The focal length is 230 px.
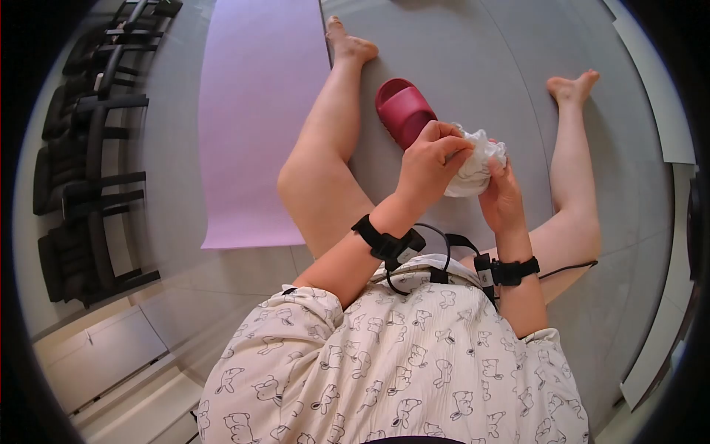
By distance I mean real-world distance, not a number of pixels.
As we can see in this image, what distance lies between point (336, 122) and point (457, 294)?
0.375 m

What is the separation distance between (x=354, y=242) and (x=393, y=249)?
0.173 ft

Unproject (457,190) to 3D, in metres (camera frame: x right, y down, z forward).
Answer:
(0.152, -0.059, 0.323)

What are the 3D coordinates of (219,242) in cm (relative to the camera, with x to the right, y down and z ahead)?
(-49.6, 4.7, 69.8)

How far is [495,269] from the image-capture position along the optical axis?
12.50 inches

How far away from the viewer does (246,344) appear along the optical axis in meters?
0.167

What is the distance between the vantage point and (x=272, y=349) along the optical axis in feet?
0.564

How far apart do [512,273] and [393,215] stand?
0.205m

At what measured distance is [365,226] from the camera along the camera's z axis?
0.971 feet

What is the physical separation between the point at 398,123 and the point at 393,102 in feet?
0.165

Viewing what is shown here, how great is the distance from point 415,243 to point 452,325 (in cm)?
13.6

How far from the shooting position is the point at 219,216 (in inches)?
26.81

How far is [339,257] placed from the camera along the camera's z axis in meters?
0.301

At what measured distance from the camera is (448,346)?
19.1 cm

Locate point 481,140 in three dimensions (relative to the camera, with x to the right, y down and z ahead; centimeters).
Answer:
(17.4, -12.6, 27.0)

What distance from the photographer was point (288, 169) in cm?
40.1

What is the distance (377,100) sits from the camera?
0.475 meters
